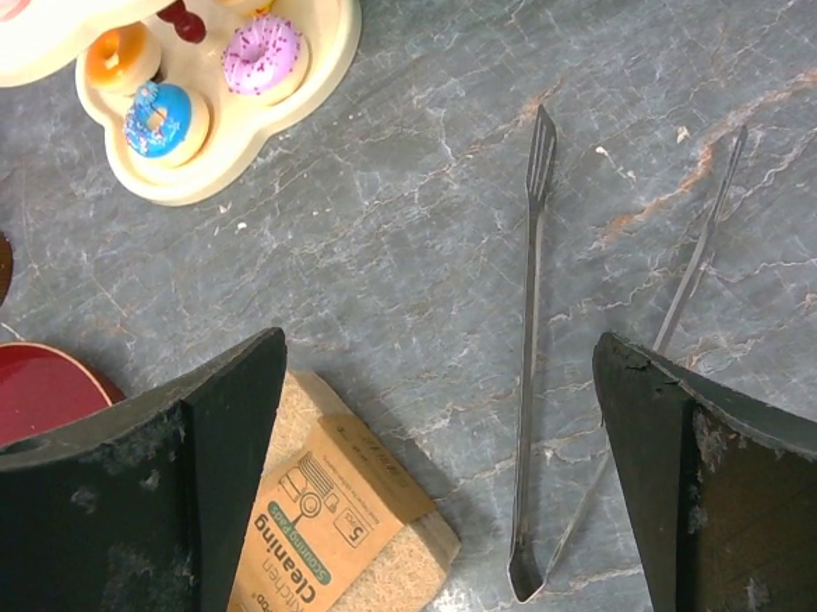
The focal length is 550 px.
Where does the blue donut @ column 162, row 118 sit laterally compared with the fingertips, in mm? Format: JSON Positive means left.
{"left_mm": 214}

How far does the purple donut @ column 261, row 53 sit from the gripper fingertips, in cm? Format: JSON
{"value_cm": 34.7}

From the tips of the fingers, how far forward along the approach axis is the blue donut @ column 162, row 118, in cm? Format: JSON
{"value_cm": 28.7}

